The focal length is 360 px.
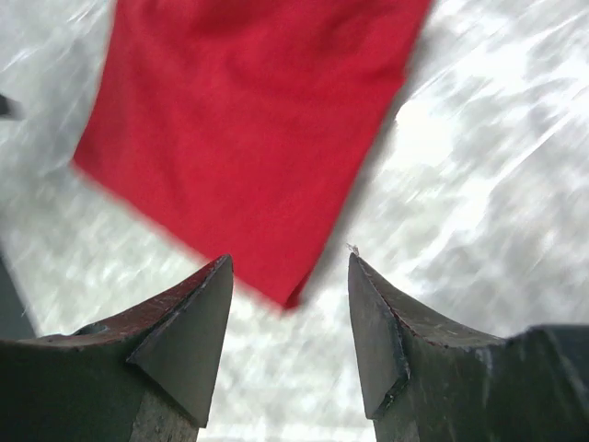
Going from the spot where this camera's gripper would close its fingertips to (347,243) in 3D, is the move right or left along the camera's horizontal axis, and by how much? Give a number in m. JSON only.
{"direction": "right", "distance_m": 0.038}

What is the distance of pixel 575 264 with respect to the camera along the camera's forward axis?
0.203 m

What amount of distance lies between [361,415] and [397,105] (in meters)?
0.218

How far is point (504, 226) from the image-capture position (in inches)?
8.52

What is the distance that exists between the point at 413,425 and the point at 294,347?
21.9cm

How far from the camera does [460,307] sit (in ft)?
0.749

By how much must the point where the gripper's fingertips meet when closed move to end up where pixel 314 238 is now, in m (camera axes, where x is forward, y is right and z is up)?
(0.094, 0.014, 0.006)

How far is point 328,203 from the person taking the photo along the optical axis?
0.791ft

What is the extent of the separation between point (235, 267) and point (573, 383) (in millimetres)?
240

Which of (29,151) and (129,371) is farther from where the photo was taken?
(29,151)

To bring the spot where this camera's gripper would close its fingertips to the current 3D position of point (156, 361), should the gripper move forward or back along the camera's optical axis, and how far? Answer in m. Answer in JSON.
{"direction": "back", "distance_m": 0.076}

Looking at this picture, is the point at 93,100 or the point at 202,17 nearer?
the point at 202,17

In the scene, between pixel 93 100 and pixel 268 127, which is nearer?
pixel 268 127

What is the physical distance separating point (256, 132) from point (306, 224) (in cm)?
7.5

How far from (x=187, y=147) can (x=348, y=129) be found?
125mm

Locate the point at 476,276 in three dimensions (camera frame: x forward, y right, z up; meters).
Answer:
(0.224, 0.109, -0.036)

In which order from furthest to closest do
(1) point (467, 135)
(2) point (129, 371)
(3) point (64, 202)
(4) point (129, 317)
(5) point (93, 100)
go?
(3) point (64, 202)
(5) point (93, 100)
(1) point (467, 135)
(4) point (129, 317)
(2) point (129, 371)

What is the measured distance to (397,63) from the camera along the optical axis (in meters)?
0.225

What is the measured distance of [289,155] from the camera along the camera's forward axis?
0.818ft

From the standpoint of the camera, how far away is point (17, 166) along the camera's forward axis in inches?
16.12

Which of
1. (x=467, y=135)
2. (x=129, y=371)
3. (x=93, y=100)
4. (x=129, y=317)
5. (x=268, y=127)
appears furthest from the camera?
(x=93, y=100)

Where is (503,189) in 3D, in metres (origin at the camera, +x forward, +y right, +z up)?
(0.216, 0.122, 0.018)

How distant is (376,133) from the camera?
24.5cm

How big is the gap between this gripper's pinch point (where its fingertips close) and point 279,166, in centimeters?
11.6

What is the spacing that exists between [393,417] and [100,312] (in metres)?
0.367

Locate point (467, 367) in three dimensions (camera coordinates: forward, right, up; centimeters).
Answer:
(4.6, 2.1, -1.9)

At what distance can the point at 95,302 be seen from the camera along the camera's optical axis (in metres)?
0.366
